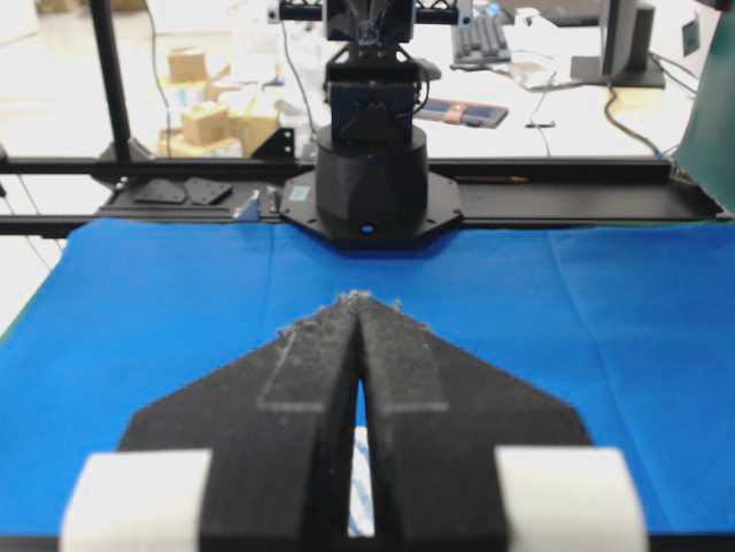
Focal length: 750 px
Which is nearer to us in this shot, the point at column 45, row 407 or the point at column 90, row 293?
The point at column 45, row 407
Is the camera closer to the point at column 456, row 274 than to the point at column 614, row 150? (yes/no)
Yes
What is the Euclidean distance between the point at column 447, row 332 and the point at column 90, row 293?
33.1 centimetres
